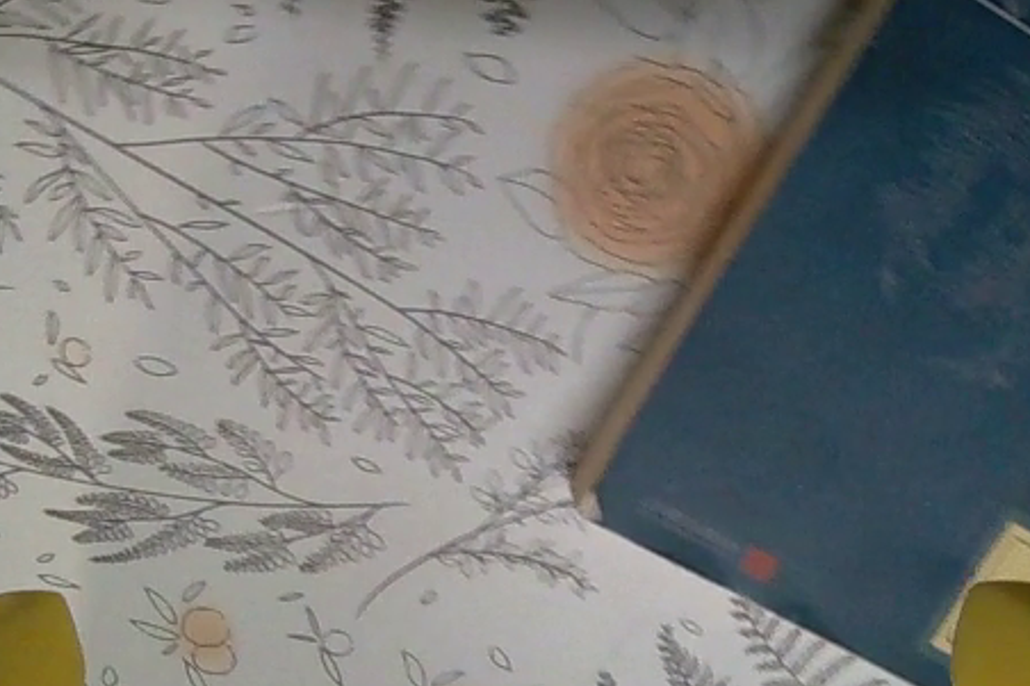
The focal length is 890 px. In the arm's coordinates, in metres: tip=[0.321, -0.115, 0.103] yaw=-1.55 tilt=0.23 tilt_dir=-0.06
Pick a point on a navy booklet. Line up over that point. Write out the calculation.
Navy booklet: at (974, 370)
Spot straight below the gripper: (506, 375)
Error right in the image ≈ 0.089 m
Error up in the image ≈ 0.003 m
Image right, in the arm's axes = (cos(yaw), sin(yaw)) = (cos(-1.55), sin(-1.55)) = (0.021, -1.000)
Image up, in the arm's axes = (-sin(yaw), cos(yaw)) = (1.000, 0.021)
Move = error right × image right + error up × image up = 0.089 × (0.021, -1.000) + 0.003 × (1.000, 0.021) = (0.005, -0.089) m
New position = tip + move = (0.321, -0.115) + (0.005, -0.089) = (0.326, -0.204) m
Distance to move = √(0.005² + (-0.089)²) = 0.089 m
Lined up already (within 0.02 m)? 0.089 ≥ 0.02, so no
